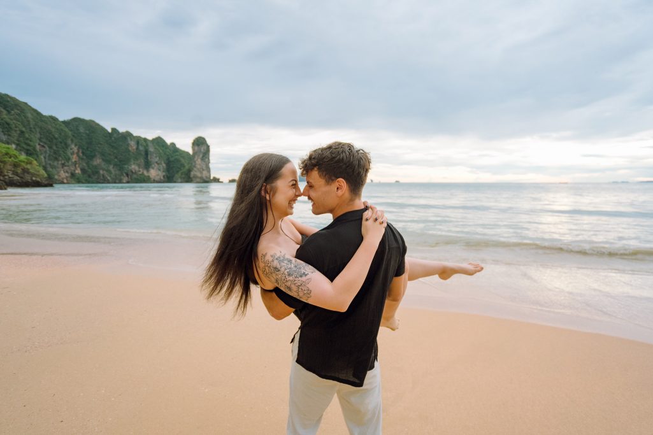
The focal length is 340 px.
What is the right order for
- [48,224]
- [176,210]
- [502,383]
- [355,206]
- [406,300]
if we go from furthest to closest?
[176,210] > [48,224] > [406,300] > [502,383] > [355,206]

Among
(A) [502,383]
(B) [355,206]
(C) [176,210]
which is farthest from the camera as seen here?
(C) [176,210]

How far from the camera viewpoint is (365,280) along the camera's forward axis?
154 cm

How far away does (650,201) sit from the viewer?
39.5m

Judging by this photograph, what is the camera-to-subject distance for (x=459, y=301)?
5438mm

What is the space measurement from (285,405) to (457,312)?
3048 millimetres

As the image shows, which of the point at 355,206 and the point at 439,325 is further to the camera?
the point at 439,325

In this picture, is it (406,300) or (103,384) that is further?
(406,300)

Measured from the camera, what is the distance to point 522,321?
4.69 m

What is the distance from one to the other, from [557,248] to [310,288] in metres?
12.4

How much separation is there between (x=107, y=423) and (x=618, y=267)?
36.1 ft

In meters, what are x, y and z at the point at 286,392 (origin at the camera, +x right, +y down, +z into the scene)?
(-0.37, 1.60, 3.09)

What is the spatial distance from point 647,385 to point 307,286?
3.89 m

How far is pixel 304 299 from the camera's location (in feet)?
4.61

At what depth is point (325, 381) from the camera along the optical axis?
5.49 ft

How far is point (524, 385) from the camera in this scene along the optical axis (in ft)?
10.6

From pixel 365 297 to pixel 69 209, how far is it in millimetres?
25836

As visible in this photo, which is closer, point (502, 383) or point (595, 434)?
point (595, 434)

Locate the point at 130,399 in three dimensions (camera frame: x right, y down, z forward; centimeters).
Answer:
(-169, 157, 291)

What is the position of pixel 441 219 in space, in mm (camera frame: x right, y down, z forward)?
(6993, 117, 20609)

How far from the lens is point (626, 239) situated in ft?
44.7

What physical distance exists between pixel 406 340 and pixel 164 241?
884 centimetres

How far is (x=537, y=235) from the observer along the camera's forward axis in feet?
45.6
